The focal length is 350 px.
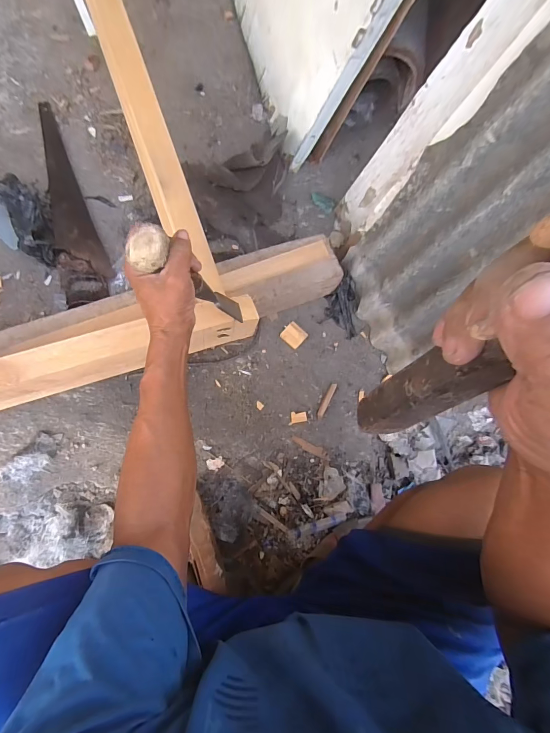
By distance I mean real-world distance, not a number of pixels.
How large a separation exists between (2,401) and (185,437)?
37.4cm

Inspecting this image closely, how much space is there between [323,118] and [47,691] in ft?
3.09

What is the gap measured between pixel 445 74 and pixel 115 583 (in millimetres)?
808

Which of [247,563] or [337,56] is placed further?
[337,56]

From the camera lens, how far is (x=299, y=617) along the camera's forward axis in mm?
354

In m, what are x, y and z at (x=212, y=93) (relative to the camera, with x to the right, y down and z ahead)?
(-0.161, -0.615, 0.919)

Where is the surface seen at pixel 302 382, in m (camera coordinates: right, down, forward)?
(0.049, 0.050, 0.762)

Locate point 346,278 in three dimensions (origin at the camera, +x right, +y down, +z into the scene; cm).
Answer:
(14.2, -16.9, 80.7)

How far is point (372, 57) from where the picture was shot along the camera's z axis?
69.9 cm

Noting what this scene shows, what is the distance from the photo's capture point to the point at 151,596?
0.25m

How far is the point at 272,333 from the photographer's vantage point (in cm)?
78.5

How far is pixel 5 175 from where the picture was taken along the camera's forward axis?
78.0 centimetres

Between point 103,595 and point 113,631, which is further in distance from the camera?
point 103,595

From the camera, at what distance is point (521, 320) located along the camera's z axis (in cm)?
13.1

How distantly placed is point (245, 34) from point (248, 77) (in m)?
0.08

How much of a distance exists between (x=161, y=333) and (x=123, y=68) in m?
0.57

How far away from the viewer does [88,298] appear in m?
0.72

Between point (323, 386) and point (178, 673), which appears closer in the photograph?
point (178, 673)

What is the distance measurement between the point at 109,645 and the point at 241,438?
501 mm

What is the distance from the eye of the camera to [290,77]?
2.707 ft

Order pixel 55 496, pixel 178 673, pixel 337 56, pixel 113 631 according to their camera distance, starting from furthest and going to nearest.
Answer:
pixel 337 56, pixel 55 496, pixel 178 673, pixel 113 631

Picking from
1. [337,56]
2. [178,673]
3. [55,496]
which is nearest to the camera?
[178,673]

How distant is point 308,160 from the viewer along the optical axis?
90.6 centimetres
